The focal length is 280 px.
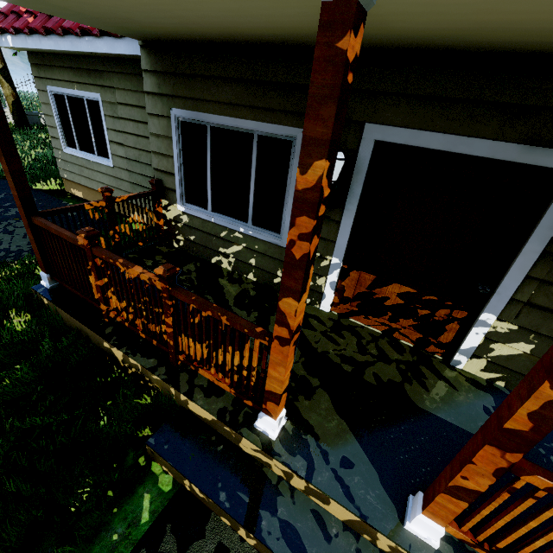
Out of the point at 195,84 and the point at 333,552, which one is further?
the point at 195,84

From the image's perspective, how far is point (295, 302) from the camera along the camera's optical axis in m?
1.58

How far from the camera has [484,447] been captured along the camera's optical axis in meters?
1.34

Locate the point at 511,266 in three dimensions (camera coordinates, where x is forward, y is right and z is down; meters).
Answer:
(2.52, 2.14, -0.09)

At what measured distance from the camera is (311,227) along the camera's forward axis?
4.38 feet

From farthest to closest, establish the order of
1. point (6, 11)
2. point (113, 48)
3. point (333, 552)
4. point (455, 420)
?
point (6, 11) > point (113, 48) > point (455, 420) > point (333, 552)

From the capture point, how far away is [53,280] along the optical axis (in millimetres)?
3482

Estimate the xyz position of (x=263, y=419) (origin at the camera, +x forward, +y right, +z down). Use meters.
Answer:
(2.20, -0.10, 1.14)

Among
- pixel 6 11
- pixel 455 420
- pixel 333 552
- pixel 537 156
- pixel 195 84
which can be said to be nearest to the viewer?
pixel 333 552

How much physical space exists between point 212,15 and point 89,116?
562 centimetres

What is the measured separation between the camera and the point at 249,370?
2770 mm

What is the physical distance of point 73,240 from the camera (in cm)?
276

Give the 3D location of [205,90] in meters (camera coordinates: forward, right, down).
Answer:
(3.36, -0.87, -2.26)

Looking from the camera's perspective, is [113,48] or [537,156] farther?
[113,48]

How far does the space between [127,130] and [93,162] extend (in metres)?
1.71

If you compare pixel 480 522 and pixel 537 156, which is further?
pixel 537 156

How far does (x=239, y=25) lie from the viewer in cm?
222

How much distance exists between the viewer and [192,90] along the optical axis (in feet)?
11.3

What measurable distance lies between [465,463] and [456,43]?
268 centimetres

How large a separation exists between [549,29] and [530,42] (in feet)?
0.95

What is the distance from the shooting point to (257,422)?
2.27 meters

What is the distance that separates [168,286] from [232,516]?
1.71 metres

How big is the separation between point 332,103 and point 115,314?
292 cm
